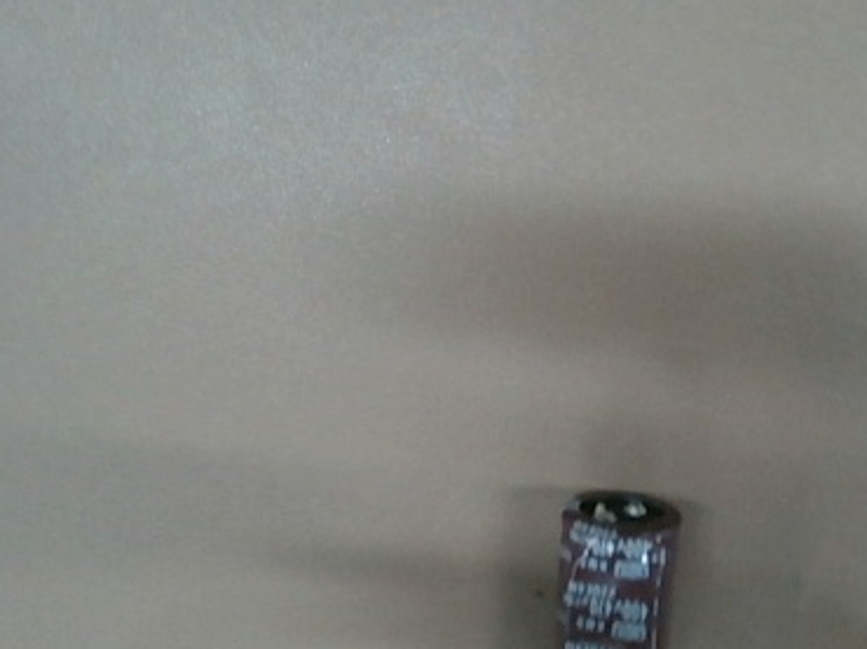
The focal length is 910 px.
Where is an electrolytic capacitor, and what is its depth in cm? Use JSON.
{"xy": [615, 624], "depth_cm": 22.0}
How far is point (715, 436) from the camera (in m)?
0.236
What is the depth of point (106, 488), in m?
0.243
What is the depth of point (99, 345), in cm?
23.3
